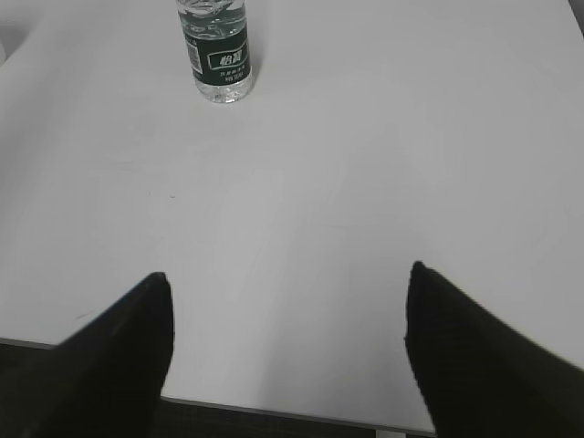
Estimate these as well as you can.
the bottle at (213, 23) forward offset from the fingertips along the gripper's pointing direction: 33.2 centimeters
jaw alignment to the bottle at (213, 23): 6.1 centimeters left, then 5.3 centimeters up
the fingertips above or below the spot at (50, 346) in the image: above
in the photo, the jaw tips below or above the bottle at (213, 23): below
